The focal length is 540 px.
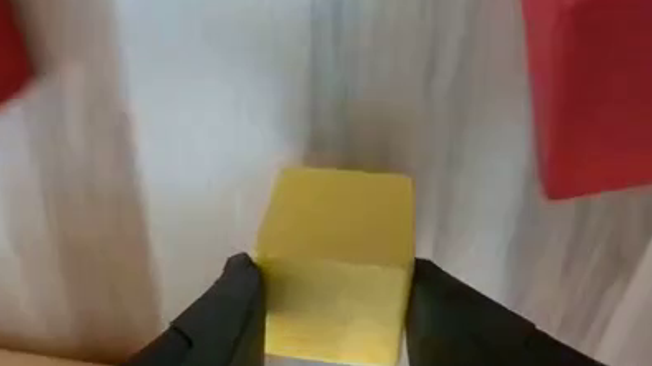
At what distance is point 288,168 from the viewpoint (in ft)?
0.396

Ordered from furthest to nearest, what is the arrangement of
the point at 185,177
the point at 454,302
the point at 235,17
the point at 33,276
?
the point at 33,276 → the point at 185,177 → the point at 235,17 → the point at 454,302

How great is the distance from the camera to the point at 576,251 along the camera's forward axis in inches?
5.93

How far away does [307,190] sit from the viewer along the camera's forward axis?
0.115m

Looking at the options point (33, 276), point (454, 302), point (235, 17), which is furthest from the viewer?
point (33, 276)

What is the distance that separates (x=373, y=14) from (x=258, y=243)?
2.25 inches

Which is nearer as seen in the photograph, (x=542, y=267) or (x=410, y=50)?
(x=410, y=50)

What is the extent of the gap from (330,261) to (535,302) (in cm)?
9.1

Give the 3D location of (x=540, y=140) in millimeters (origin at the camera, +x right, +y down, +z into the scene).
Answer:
(49, -10, 127)

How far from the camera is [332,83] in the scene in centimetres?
12.8

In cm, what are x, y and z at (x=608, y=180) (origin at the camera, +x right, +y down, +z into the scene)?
(6.4, -0.1, 12.6)

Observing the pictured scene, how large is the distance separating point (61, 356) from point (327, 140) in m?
0.128

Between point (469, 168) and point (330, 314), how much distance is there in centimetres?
5.8

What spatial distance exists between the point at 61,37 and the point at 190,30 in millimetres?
32

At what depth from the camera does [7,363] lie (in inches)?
6.52

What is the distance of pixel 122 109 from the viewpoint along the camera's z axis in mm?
133

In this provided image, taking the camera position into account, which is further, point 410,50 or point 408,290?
point 410,50

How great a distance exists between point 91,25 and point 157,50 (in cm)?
1.6

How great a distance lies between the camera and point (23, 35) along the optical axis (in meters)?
0.123

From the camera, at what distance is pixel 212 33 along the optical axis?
12.2 cm

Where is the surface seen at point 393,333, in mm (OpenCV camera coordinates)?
(13, 28, 101)

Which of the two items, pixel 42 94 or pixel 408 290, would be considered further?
pixel 42 94

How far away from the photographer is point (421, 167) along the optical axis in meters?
0.139
